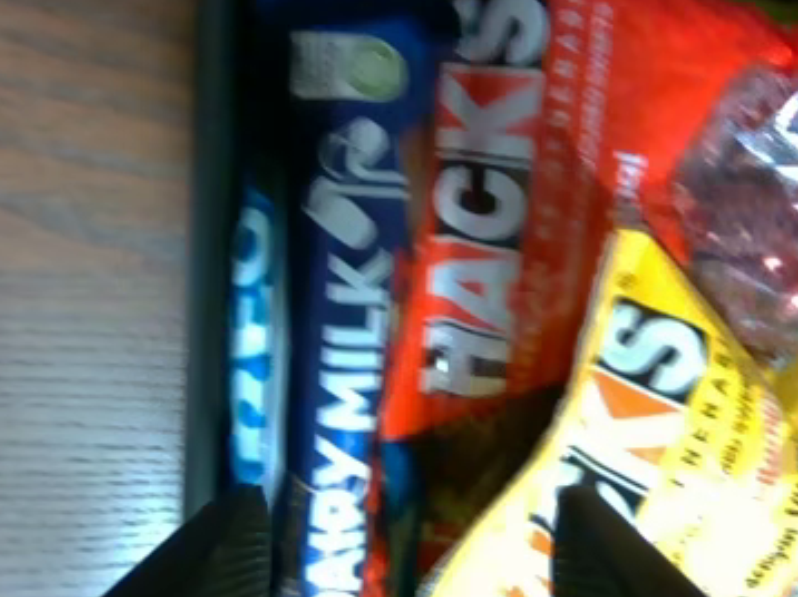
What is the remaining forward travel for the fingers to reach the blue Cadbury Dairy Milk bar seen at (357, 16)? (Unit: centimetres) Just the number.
5.2
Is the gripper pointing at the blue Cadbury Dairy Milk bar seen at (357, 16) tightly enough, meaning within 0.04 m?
no
